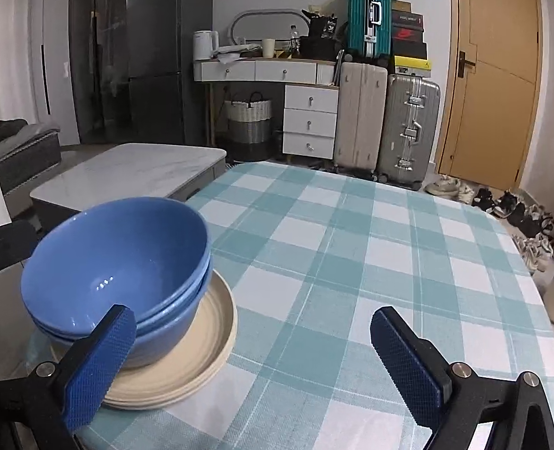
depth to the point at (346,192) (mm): 617
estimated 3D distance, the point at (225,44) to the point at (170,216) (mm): 2330
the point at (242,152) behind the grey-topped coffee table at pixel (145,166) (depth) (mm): 1060
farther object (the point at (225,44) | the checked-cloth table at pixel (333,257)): point at (225,44)
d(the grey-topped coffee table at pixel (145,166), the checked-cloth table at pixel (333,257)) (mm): 811
